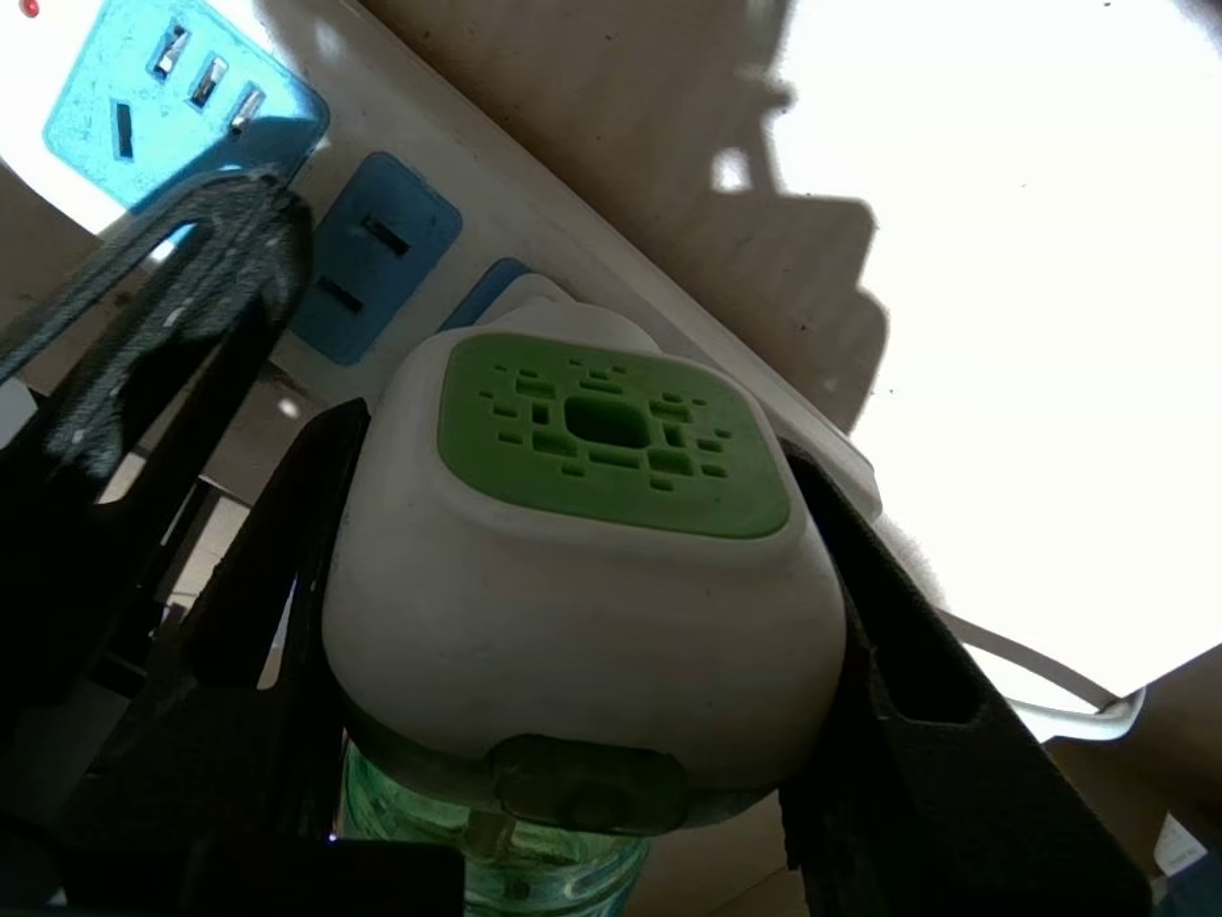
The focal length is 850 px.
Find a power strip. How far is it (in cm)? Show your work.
Location: (430, 223)
Edges: (317, 396), (508, 136)
Size in the image = sqrt((508 - 317)**2 + (396 - 136)**2) = 323 px
Physical size ~ 5.4 cm
Distance = focal length * physical size / size in the image = 850 * 5.4 / 323 = 14.2 cm
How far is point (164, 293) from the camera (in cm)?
11.9
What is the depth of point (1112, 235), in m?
0.156
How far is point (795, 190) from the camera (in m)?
0.154
